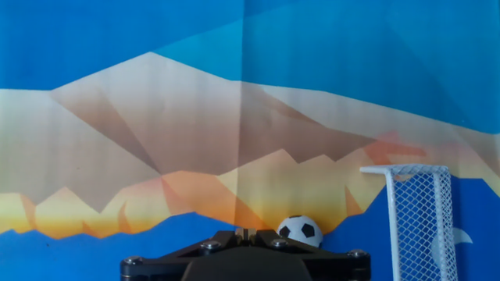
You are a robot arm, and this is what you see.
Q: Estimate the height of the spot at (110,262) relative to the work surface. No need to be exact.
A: It's 0mm up.
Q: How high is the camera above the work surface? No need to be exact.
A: It's 279mm up.
